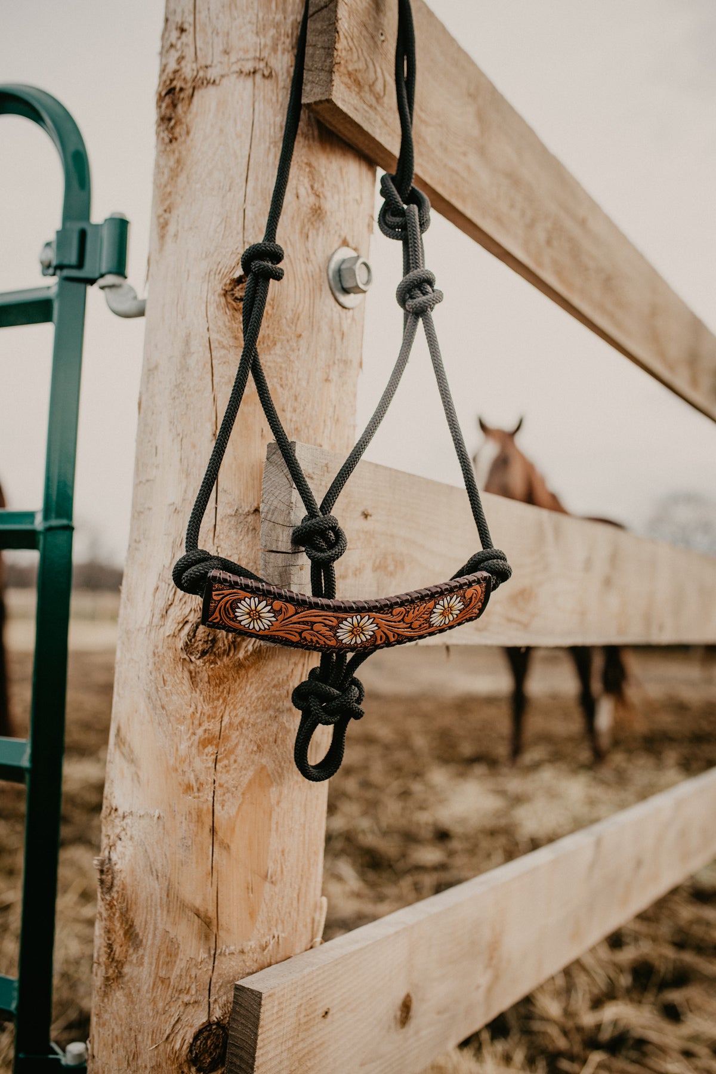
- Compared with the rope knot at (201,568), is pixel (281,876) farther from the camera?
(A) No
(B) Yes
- (B) Yes
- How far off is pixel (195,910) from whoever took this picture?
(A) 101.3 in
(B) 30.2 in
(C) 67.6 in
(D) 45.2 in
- (B) 30.2 in
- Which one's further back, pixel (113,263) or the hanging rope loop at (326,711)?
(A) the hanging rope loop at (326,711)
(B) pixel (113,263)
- (B) pixel (113,263)
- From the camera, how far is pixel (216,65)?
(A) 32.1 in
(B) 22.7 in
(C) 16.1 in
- (A) 32.1 in
